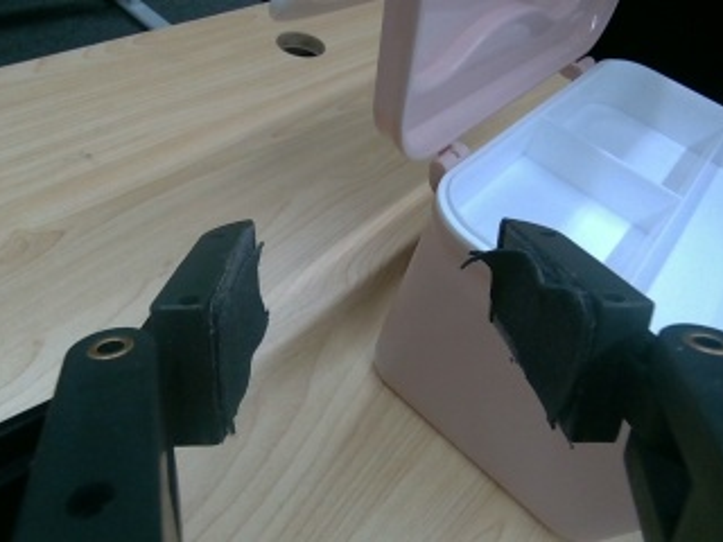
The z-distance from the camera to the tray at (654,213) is 0.24 m.
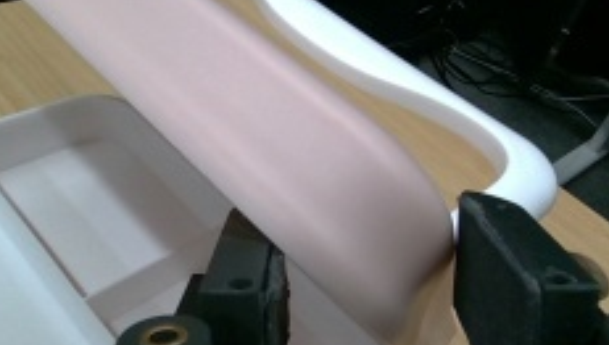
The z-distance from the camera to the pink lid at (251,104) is 0.10 m.
